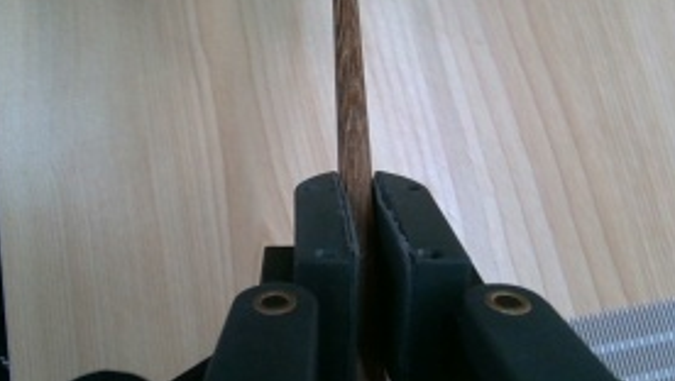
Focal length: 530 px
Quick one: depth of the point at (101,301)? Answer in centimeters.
19.2
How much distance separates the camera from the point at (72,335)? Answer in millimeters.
188
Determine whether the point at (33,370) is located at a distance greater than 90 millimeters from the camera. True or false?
true
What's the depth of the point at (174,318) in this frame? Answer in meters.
0.193
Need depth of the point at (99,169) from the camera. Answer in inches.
8.0
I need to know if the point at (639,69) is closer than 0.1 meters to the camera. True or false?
false
